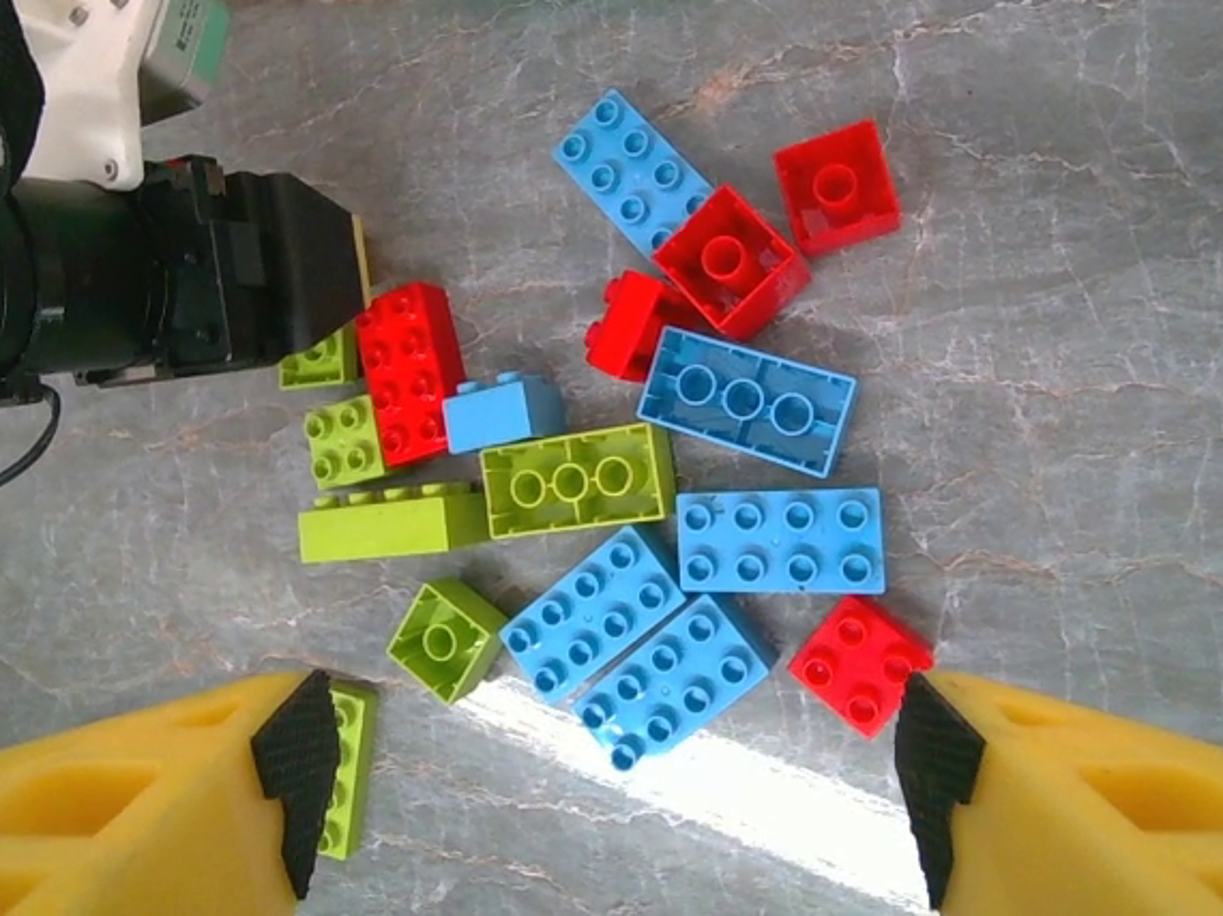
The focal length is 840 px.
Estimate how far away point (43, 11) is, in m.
0.259
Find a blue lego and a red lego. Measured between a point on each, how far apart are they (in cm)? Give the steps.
Blue lego: pixel (777, 410), depth ≈ 26.1 cm
Red lego: pixel (857, 659), depth ≈ 25.2 cm
Offset across the image ≈ 7.8 cm
Depth offset = 26.1 − 25.2 = 0.9 cm
Total distance = √(offset across the image² + depth offset²) = √(7.8² + 0.9²) = 7.9 cm
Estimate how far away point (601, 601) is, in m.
0.281
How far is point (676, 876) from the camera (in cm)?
28.6
